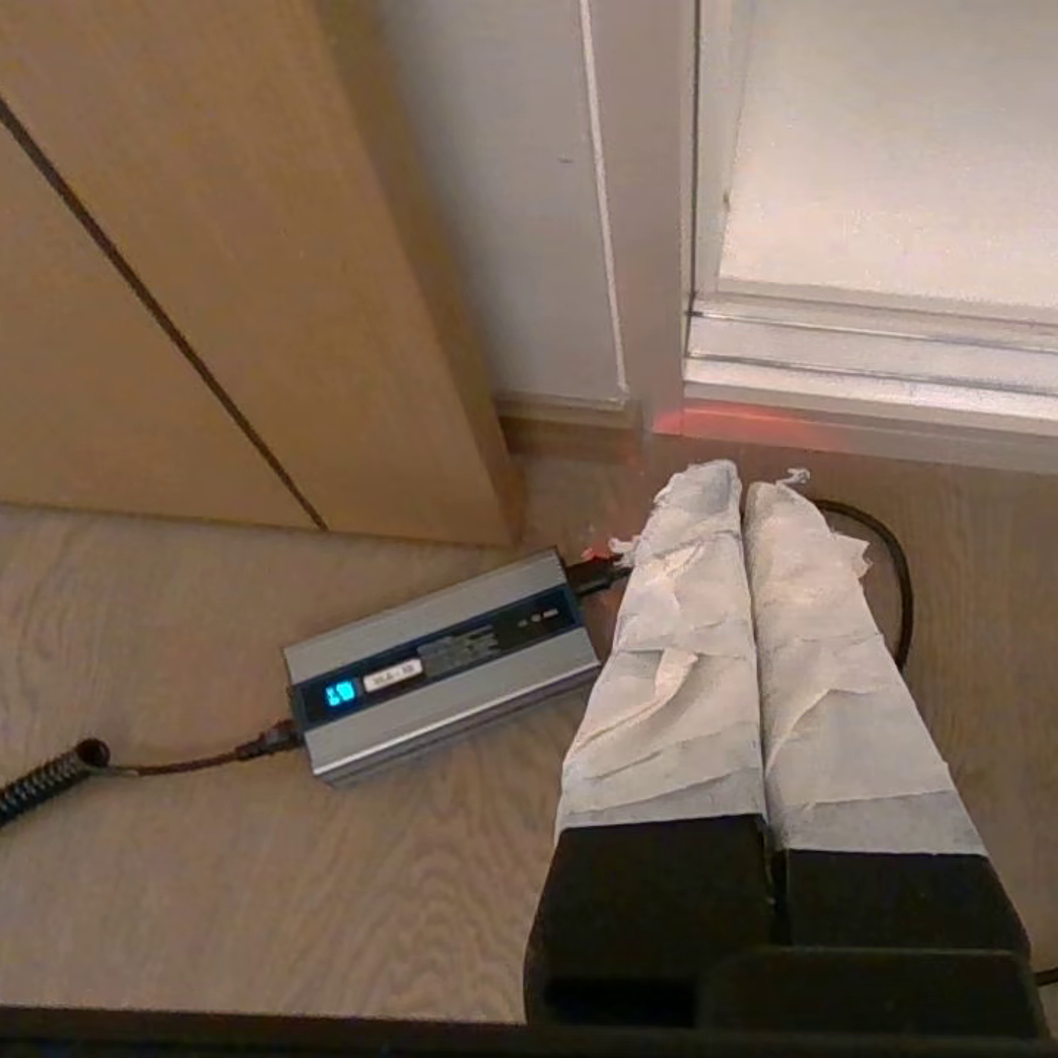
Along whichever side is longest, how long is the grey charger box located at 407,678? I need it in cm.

20.7 centimetres

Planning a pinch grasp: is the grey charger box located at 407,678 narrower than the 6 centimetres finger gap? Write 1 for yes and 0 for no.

0

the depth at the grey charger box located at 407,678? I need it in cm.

66.6 centimetres

